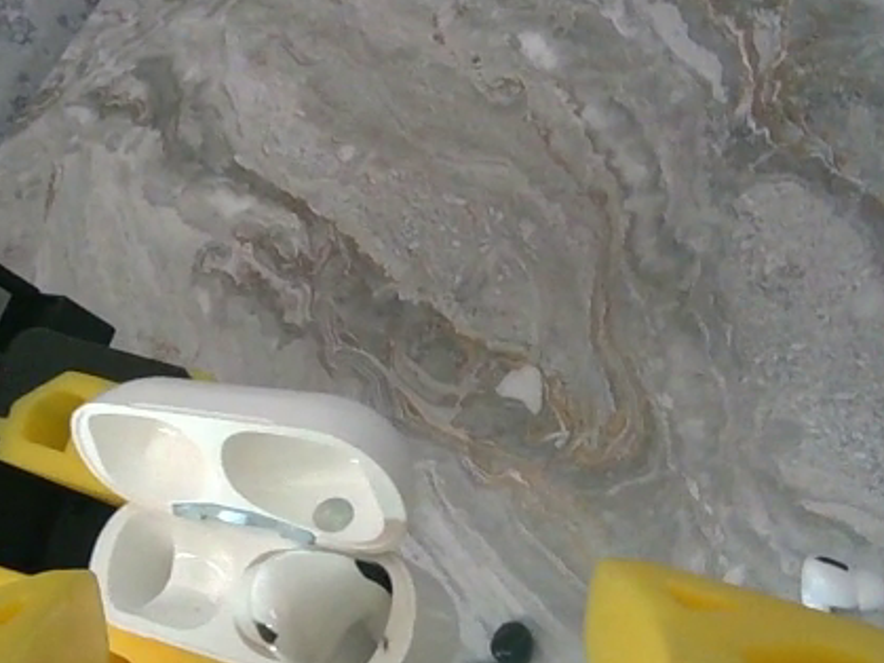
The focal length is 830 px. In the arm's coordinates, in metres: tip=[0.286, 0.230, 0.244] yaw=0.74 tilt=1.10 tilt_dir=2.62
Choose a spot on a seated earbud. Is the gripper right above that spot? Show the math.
Seated earbud: at (330, 596)
Where the gripper would land: (425, 633)
Offset right in the image ≈ -0.014 m
Offset up in the image ≈ 0.006 m
Image right, in the arm's axes = (cos(yaw), sin(yaw)) = (cos(0.74), sin(0.74)) = (0.738, 0.674)
Image up, in the arm's axes = (-sin(yaw), cos(yaw)) = (-0.674, 0.738)
Move = offset right · image right + offset up · image up = -0.014 · (0.738, 0.674) + 0.006 · (-0.674, 0.738) = (-0.014, -0.005) m
New position = tip + move = (0.286, 0.230) + (-0.014, -0.005) = (0.272, 0.225) m
Length of the move = √((-0.014)² + (-0.005)²) = 0.015 m
Lined up (within 0.02 m)? 0.015 < 0.02, so yes
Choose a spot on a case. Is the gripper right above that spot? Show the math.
Case: at (212, 528)
Where the gripper would land: (425, 633)
Offset right in the image ≈ -0.033 m
Offset up in the image ≈ 0.018 m
Image right, in the arm's axes = (cos(yaw), sin(yaw)) = (cos(0.74), sin(0.74)) = (0.738, 0.674)
Image up, in the arm's axes = (-sin(yaw), cos(yaw)) = (-0.674, 0.738)
Move = offset right · image right + offset up · image up = -0.033 · (0.738, 0.674) + 0.018 · (-0.674, 0.738) = (-0.036, -0.009) m
New position = tip + move = (0.286, 0.230) + (-0.036, -0.009) = (0.250, 0.221) m
Length of the move = √((-0.036)² + (-0.009)²) = 0.037 m
Lined up (within 0.02 m)? 0.037 ≥ 0.02, so no
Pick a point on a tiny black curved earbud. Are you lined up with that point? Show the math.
Tiny black curved earbud: at (496, 649)
Where the gripper would land: (425, 633)
Offset right in the image ≈ -0.067 m (as if seen from straight overhead; perspective puts the point's pixel right of the landing spot)
Offset up in the image ≈ 0.032 m
Image right, in the arm's axes = (cos(yaw), sin(yaw)) = (cos(0.74), sin(0.74)) = (0.738, 0.674)
Image up, in the arm's axes = (-sin(yaw), cos(yaw)) = (-0.674, 0.738)
Move = offset right · image right + offset up · image up = -0.067 · (0.738, 0.674) + 0.032 · (-0.674, 0.738) = (-0.071, -0.022) m
New position = tip + move = (0.286, 0.230) + (-0.071, -0.022) = (0.215, 0.208) m
Length of the move = √((-0.071)² + (-0.022)²) = 0.074 m
Lined up (within 0.02 m)? 0.074 ≥ 0.02, so no
